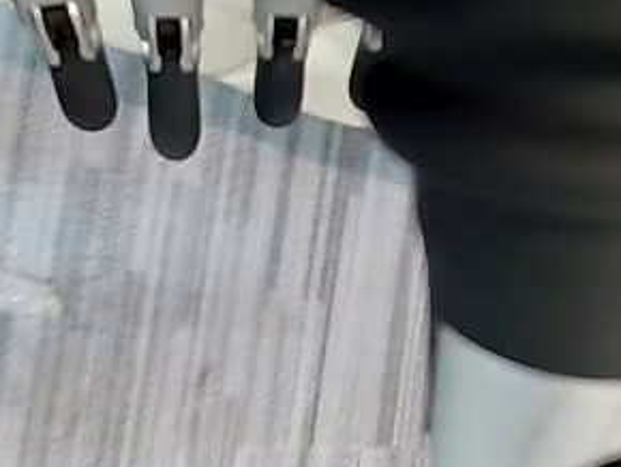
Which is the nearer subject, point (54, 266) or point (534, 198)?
point (534, 198)

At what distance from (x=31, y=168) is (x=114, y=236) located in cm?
10.2

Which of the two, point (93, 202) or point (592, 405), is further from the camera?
point (93, 202)

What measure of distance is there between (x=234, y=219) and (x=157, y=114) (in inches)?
21.16

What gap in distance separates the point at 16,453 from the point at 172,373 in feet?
0.550

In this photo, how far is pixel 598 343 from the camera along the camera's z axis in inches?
2.56

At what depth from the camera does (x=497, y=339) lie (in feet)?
0.230

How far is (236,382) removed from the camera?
0.714m

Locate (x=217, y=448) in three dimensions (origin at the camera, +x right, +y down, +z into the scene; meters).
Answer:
(-0.102, 0.235, 0.697)

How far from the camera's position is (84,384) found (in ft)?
1.997

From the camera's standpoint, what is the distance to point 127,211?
63.7cm

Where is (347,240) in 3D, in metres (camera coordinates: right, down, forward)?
(0.046, 0.009, 0.811)

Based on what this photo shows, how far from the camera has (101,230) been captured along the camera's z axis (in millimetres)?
621

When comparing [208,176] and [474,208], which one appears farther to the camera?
[208,176]

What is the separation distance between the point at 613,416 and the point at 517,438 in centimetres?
1.0

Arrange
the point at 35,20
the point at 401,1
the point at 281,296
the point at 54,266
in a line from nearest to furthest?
the point at 401,1, the point at 35,20, the point at 54,266, the point at 281,296

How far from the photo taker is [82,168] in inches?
23.98

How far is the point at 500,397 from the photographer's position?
0.074 metres

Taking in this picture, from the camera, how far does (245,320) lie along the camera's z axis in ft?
2.364

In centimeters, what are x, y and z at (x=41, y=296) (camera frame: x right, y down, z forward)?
(-25.1, 5.9, 58.5)

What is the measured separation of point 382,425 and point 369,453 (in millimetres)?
39

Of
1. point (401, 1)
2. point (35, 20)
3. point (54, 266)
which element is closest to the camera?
point (401, 1)

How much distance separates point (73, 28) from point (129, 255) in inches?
20.49
